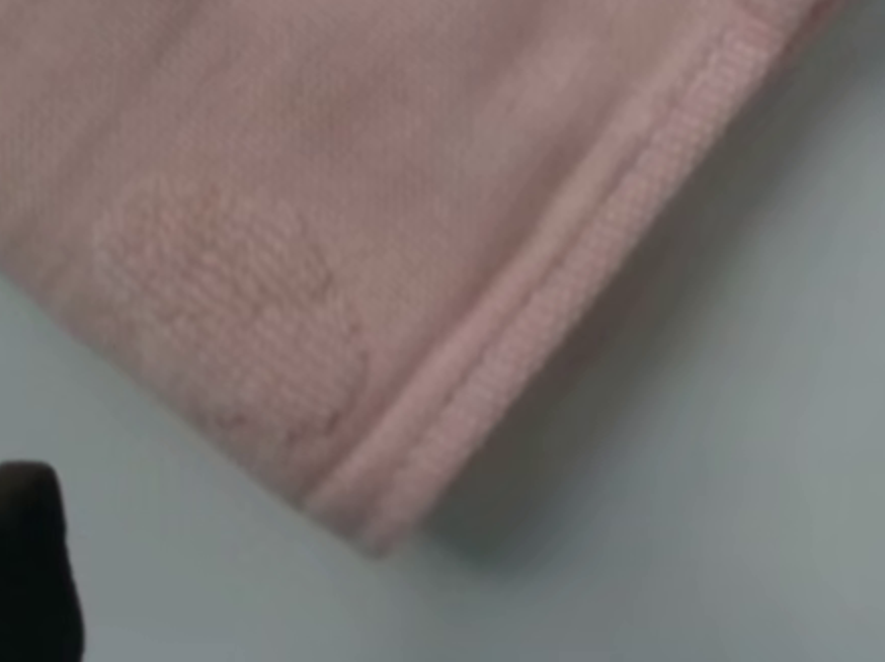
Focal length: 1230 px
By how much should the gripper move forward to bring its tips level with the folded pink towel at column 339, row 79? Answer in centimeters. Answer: Roughly 4 centimeters
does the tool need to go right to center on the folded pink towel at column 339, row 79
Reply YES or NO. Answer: NO
